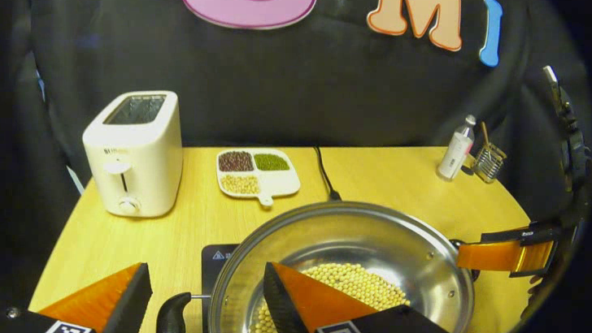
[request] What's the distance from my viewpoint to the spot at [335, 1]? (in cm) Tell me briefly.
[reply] 41.1 centimetres.
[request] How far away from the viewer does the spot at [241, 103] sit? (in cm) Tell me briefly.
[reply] 52.1 centimetres or so.
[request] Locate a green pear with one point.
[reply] I can't tell, because I don't see any green pear.
